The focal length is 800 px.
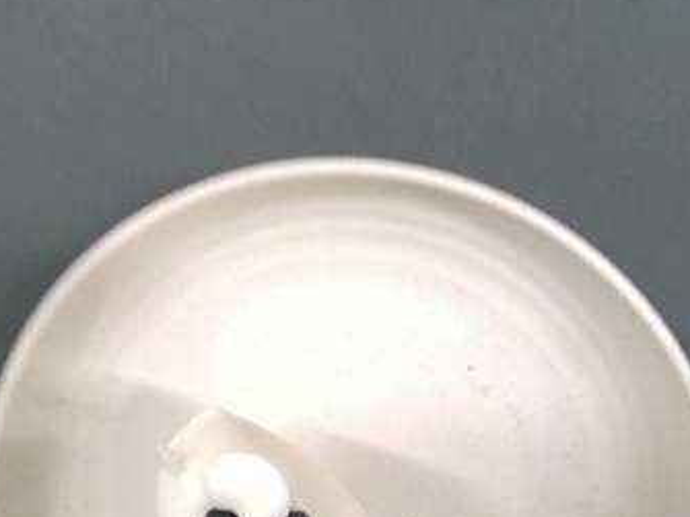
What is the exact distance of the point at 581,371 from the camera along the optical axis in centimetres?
22.2

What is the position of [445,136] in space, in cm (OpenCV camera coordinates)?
(2.7, -3.3, 22.0)

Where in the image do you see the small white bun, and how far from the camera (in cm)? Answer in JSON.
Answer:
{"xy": [244, 487], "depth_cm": 15.6}

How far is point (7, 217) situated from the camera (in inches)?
9.14

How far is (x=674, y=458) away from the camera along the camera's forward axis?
8.58 inches

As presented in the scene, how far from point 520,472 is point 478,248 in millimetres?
67

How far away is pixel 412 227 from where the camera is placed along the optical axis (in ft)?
0.712

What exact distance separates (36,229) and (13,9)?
0.205 feet

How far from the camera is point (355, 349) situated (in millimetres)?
225

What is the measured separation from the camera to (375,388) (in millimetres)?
227

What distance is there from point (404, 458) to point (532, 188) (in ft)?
0.277

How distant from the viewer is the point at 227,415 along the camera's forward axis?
0.211 m

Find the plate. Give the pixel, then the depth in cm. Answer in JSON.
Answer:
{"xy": [468, 365], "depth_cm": 22.6}

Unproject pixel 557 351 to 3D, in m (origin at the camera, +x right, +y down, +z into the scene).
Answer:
(0.058, 0.026, 0.223)

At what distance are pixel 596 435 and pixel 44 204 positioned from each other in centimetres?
17.1

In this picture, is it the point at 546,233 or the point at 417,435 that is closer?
the point at 546,233

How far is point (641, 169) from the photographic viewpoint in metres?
0.218
